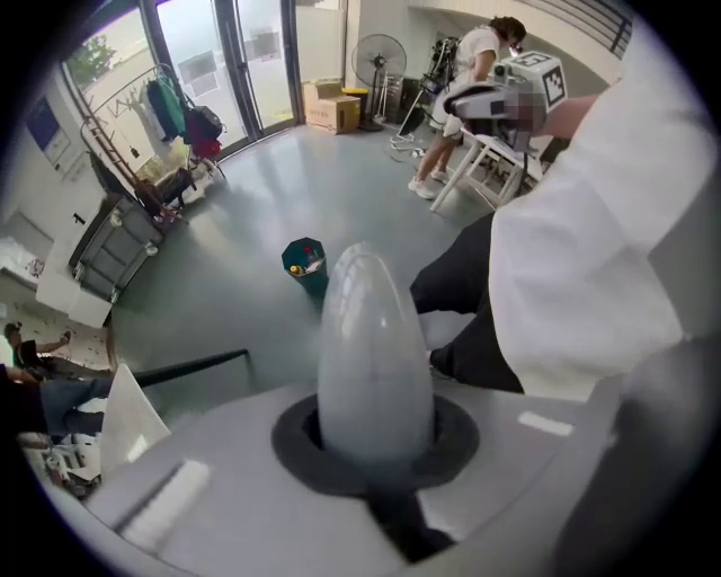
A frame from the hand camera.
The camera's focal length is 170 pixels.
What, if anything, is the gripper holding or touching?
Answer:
Nothing clearly visible
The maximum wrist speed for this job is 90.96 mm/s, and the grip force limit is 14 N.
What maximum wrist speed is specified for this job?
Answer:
90.96 mm/s
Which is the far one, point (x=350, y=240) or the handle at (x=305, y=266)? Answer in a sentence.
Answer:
Of point (x=350, y=240) and the handle at (x=305, y=266), the more distant from the viewpoint is point (x=350, y=240).
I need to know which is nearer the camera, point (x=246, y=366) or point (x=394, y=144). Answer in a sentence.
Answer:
Of point (x=246, y=366) and point (x=394, y=144), the shallower in depth is point (x=246, y=366).
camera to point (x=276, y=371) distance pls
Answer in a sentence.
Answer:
Seen from the camera, point (x=276, y=371) lies at a depth of 84.5 cm.
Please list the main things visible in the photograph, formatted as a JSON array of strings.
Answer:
["standing fan", "cardboard box", "clothes rack", "glass doors", "trash can", "people", "wheeled cart"]
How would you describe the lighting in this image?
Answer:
The room is brightly lit, with strong daylight coming through the glass doors.
